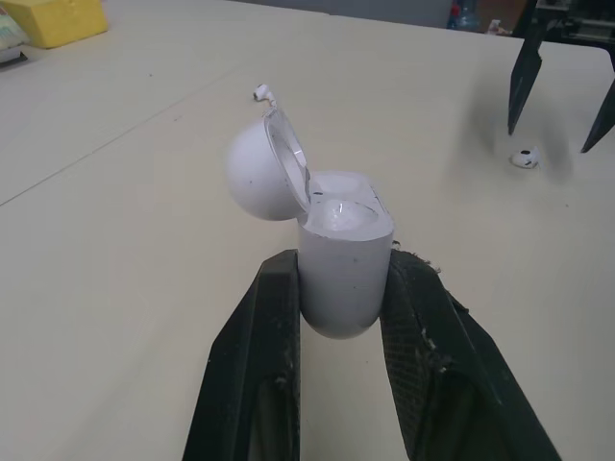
more distant of the earbud case at x=344, y=269 / the spot at pixel x=575, y=181 ... The spot at pixel x=575, y=181
distance camera to the spot at pixel x=289, y=190 ... 7 centimetres
the spot at pixel x=466, y=322 range from camera ... 7 centimetres
distance camera to the spot at pixel x=63, y=196 ... 25 centimetres
the spot at pixel x=107, y=155 distance from lens ... 29 centimetres
3D distance between the earbud case at x=344, y=269 and the spot at pixel x=482, y=118 ... 31 centimetres
